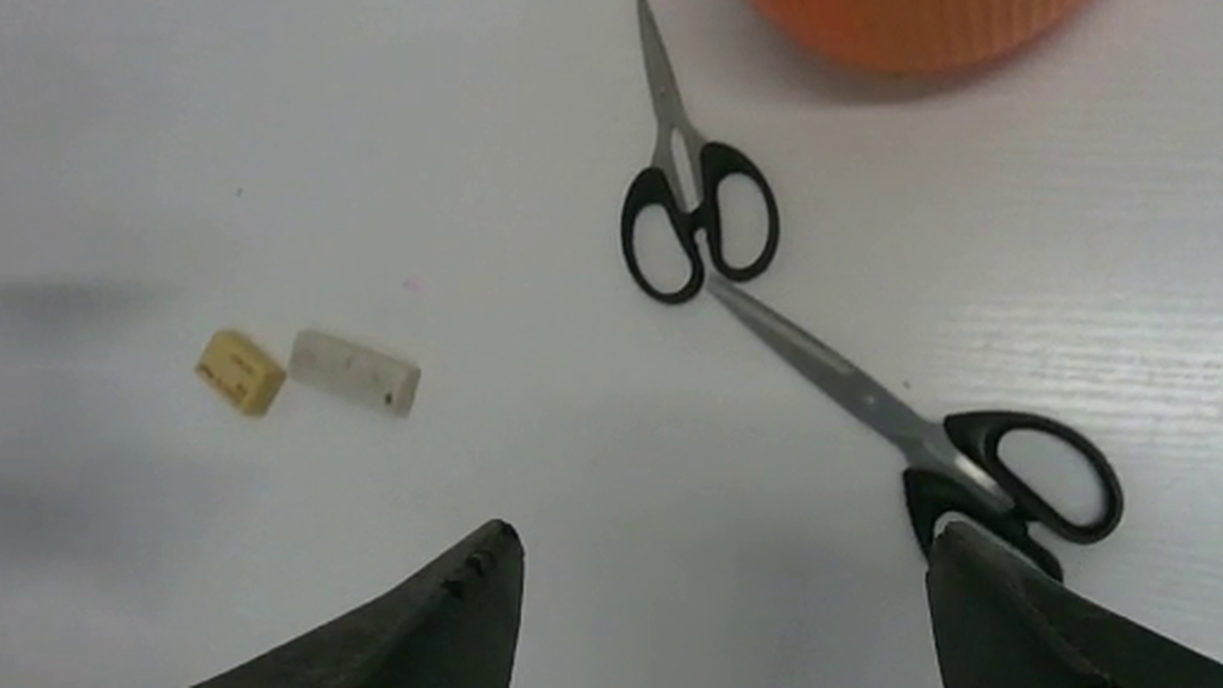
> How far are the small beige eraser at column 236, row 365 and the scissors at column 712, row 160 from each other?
215 mm.
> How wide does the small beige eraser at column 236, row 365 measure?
36 mm.
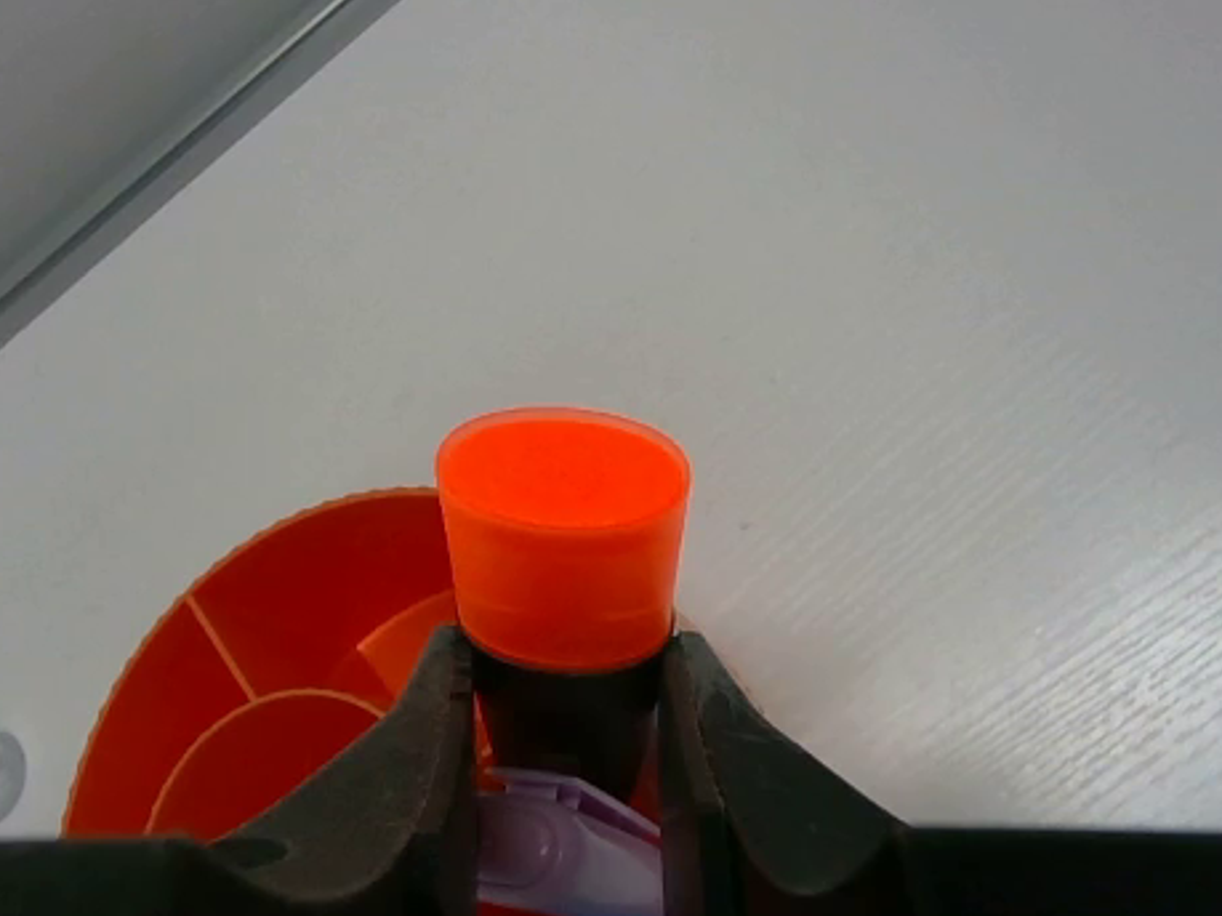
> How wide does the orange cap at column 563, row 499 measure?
27 mm.
